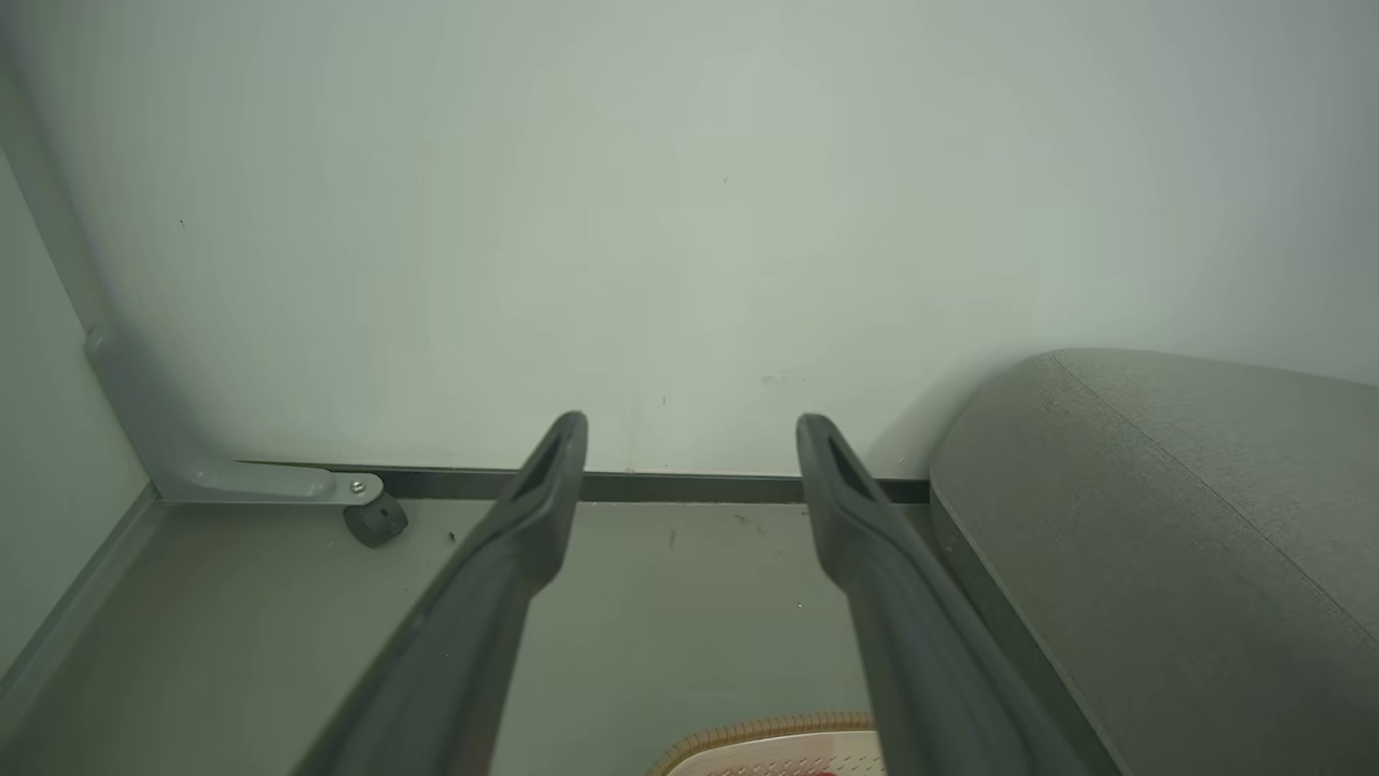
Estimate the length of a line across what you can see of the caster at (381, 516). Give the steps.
Actual span: about 5.9 cm
Endpoints: (351, 532), (401, 507)
Apparent span = sqrt((401 - 351)^2 + (532 - 507)^2) = 56 px
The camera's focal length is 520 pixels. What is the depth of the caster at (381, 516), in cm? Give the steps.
Depth = focal length * actual span / apparent span = 520 * 5.9 / 56 = 54.8 cm
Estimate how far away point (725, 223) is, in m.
0.503
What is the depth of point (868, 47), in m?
0.426
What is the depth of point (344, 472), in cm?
57.8
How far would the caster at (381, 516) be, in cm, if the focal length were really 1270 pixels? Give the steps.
Depth = focal length * actual span / apparent span = 1270 * 5.9 / 56 = 133.8 cm
